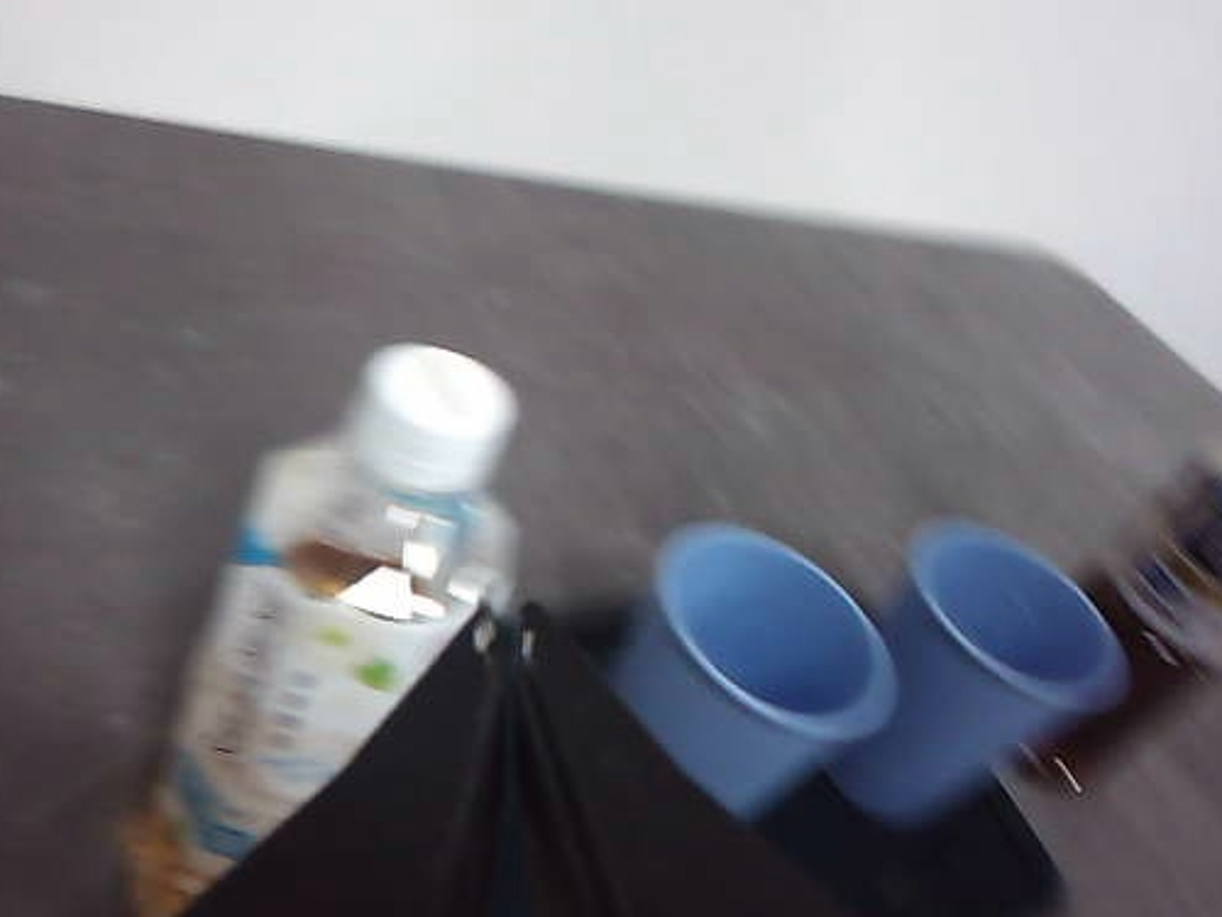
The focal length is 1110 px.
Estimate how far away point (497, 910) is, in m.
0.38
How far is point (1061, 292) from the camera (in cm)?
104.8
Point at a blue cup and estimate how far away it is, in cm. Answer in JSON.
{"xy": [797, 663], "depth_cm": 40.5}
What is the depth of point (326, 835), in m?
0.08
